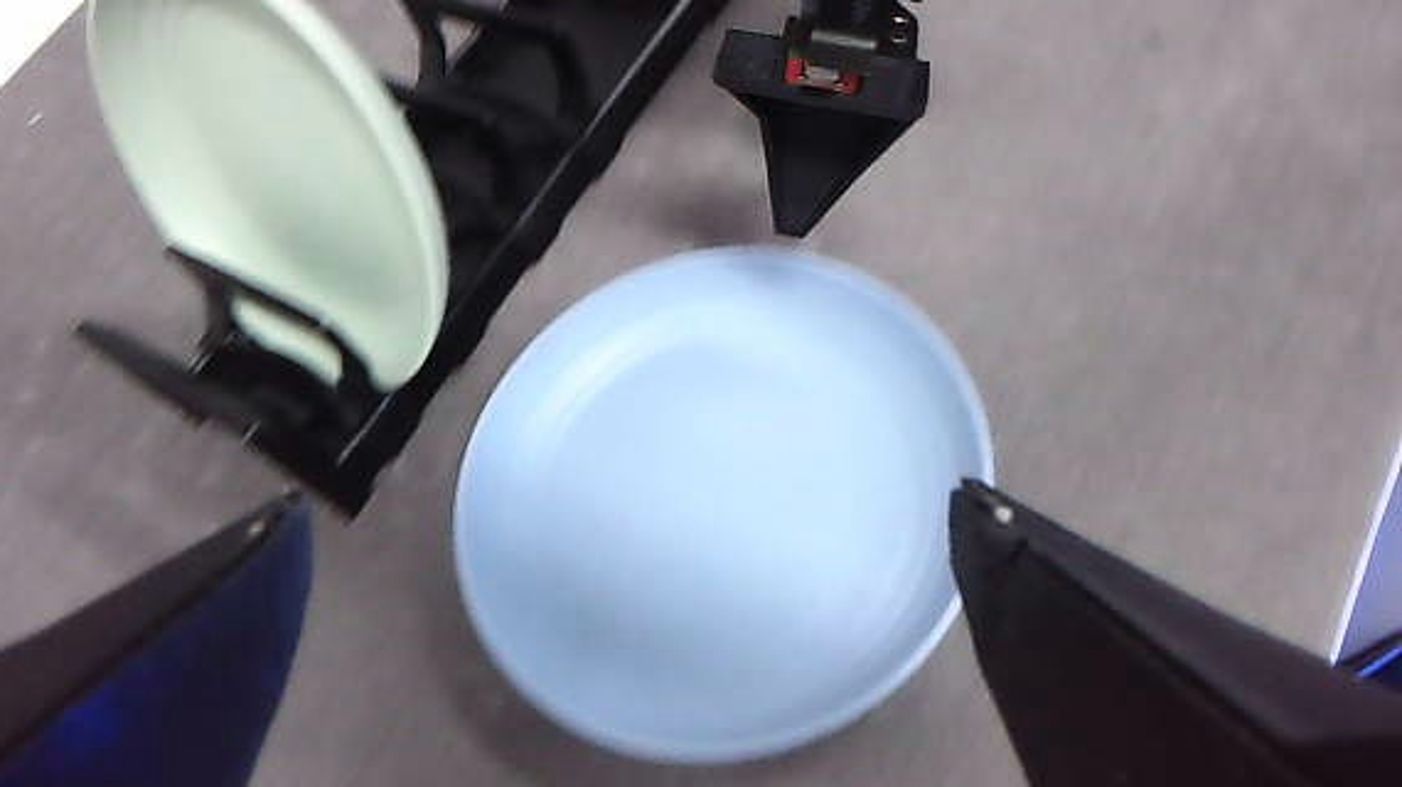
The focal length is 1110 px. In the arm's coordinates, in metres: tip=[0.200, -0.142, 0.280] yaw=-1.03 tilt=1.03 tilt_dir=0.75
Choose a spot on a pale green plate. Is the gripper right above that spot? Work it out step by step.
Pale green plate: pixel (274, 161)
Where the gripper would land: below the image
Error right in the image ≈ -0.220 m
Error up in the image ≈ 0.276 m
Image right, in the arm's axes = (cos(yaw), sin(yaw)) = (cos(-1.03), sin(-1.03)) = (0.515, -0.857)
Image up, in the arm's axes = (-sin(yaw), cos(yaw)) = (0.857, 0.515)
Move = error right × image right + error up × image up = -0.220 × (0.515, -0.857) + 0.276 × (0.857, 0.515) = (0.123, 0.331) m
Target = tip + move = (0.200, -0.142) + (0.123, 0.331) = (0.323, 0.189) m
Length of the move = √(0.123² + 0.331²) = 0.353 m
Lined up (within 0.02 m)? 0.353 ≥ 0.02, so no
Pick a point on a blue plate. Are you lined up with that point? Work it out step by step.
Blue plate: pixel (709, 473)
Where the gripper would land: below the image
Error right in the image ≈ -0.059 m
Error up in the image ≈ 0.148 m
Image right, in the arm's axes = (cos(yaw), sin(yaw)) = (cos(-1.03), sin(-1.03)) = (0.515, -0.857)
Image up, in the arm's axes = (-sin(yaw), cos(yaw)) = (0.857, 0.515)
Move = error right × image right + error up × image up = -0.059 × (0.515, -0.857) + 0.148 × (0.857, 0.515) = (0.096, 0.127) m
Target = tip + move = (0.200, -0.142) + (0.096, 0.127) = (0.296, -0.015) m
Length of the move = √(0.096² + 0.127²) = 0.159 m
Lined up (within 0.02 m)? 0.159 ≥ 0.02, so no
